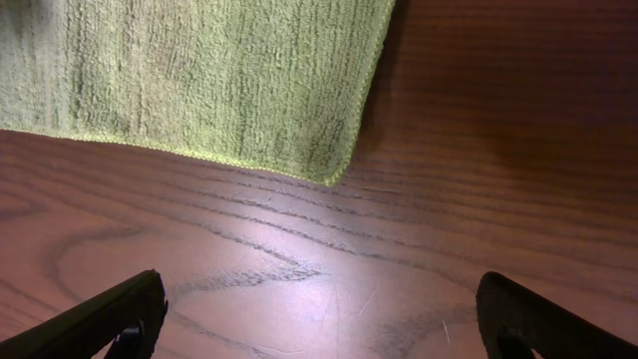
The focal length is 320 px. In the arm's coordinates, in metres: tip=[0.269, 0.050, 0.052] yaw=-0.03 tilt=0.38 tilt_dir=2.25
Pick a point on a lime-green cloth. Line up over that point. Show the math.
Lime-green cloth: at (224, 81)
Going straight down, the gripper lands at: (350, 231)
Error right in the image ~ -0.064 m
Error up in the image ~ 0.072 m
Image right, in the arm's axes = (cos(yaw), sin(yaw)) = (cos(-0.03), sin(-0.03)) = (1.000, -0.030)
Image up, in the arm's axes = (-sin(yaw), cos(yaw)) = (0.030, 1.000)
Move = error right * image right + error up * image up = -0.064 * (1.000, -0.030) + 0.072 * (0.030, 1.000) = (-0.062, 0.074) m
New position = tip + move = (0.269, 0.050) + (-0.062, 0.074) = (0.207, 0.124) m
Distance to move = sqrt((-0.062)**2 + 0.074**2) = 0.097 m
Lined up before moving (within 0.02 m)? 0.097 >= 0.02, so no
